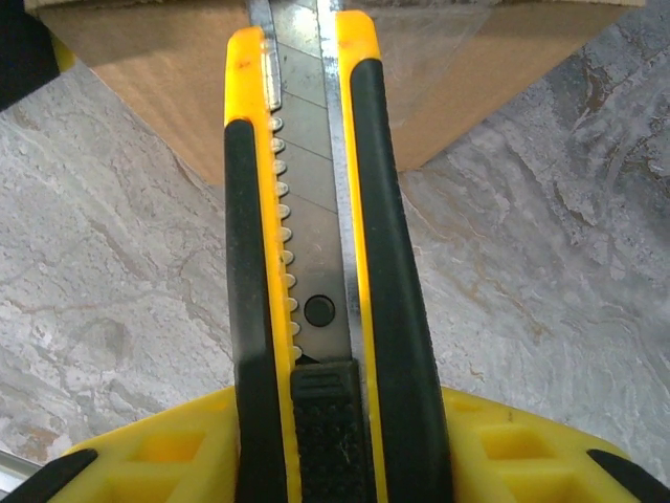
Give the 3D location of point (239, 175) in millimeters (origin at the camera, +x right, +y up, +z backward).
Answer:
(-18, 14, -74)

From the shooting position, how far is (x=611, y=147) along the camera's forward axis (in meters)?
0.273

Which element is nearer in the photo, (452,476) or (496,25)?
(452,476)

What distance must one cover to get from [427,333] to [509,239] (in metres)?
0.217

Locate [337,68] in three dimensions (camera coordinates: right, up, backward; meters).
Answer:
(0.000, 0.034, -0.076)

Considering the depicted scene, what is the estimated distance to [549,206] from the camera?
0.266 m

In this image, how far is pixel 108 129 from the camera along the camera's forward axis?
0.233 meters

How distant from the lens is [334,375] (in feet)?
0.228

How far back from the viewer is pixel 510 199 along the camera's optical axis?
26.3 centimetres

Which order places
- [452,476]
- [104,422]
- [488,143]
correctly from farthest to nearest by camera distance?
[488,143]
[104,422]
[452,476]

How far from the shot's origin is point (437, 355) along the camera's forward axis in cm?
25.3

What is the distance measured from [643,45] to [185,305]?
1.138ft

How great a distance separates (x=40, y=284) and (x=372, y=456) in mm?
233

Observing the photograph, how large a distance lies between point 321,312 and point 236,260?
1.8cm

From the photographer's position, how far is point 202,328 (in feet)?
0.774

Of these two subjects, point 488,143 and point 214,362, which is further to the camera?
point 488,143

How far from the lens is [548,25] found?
0.363 feet
